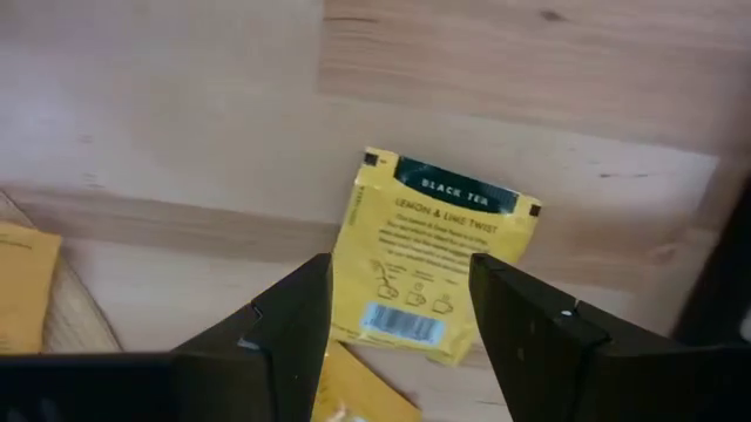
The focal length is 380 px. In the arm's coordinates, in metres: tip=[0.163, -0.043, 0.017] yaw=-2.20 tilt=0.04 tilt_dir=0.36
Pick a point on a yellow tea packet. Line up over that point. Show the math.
Yellow tea packet: pixel (29, 246)
Spot straight below the gripper: (405, 241)
Error right in the image ≈ -0.131 m
Error up in the image ≈ -0.002 m
Image right, in the arm's axes = (cos(yaw), sin(yaw)) = (cos(-2.20), sin(-2.20)) = (-0.589, -0.808)
Image up, in the arm's axes = (-sin(yaw), cos(yaw)) = (0.808, -0.589)
Move = error right · image right + error up · image up = -0.131 · (-0.589, -0.808) + (-0.002) · (0.808, -0.589) = (0.076, 0.107) m
New position = tip + move = (0.163, -0.043) + (0.076, 0.107) = (0.239, 0.064) m
Distance to move = √(0.076² + 0.107²) = 0.131 m
Lined up already (within 0.02 m)? 0.131 ≥ 0.02, so no
